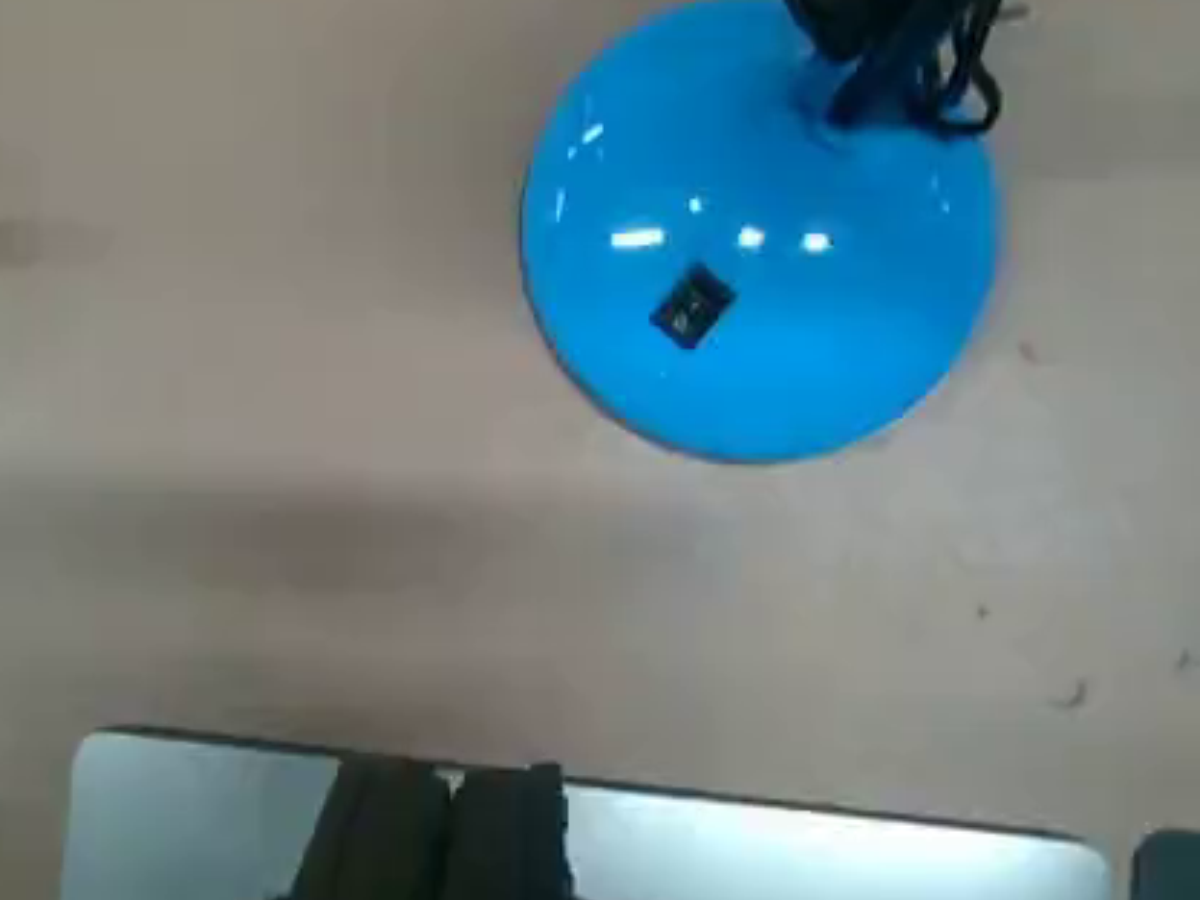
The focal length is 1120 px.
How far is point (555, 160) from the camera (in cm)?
33.4
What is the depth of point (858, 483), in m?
0.33
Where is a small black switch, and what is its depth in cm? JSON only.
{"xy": [685, 310], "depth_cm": 30.2}
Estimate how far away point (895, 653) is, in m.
0.33
